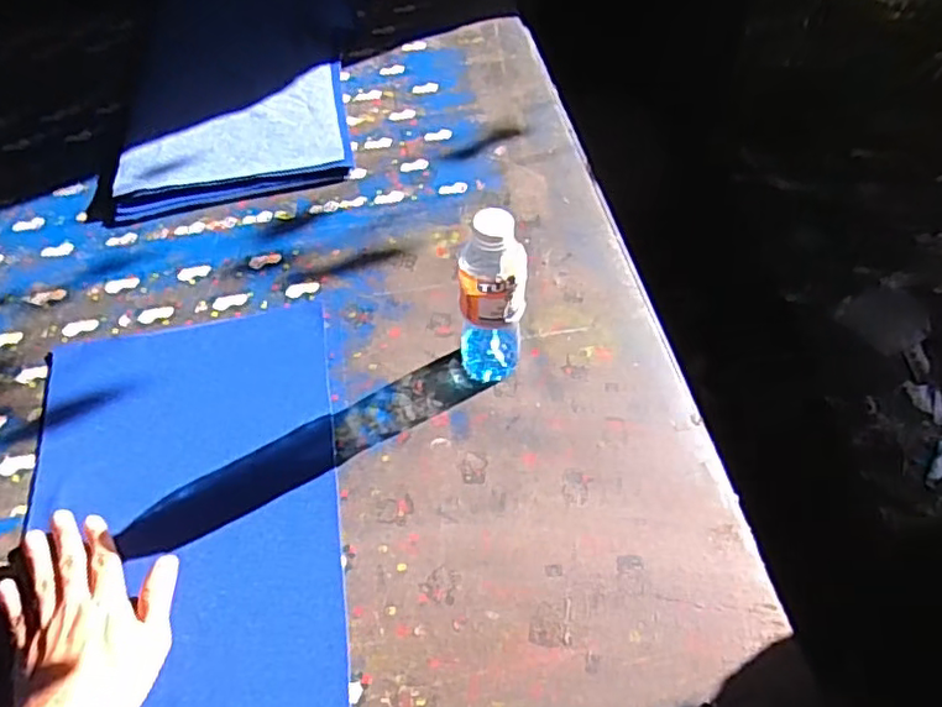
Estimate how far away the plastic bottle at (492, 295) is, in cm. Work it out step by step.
Endpoints: (492, 206), (492, 383)
True size ≈ 15.4 cm
Apparent size = 383 − 206 = 177 px
Focal length ≈ 720 px
Depth = focal length × true size / apparent size = 720 × 15.4 / 177 = 62.6 cm
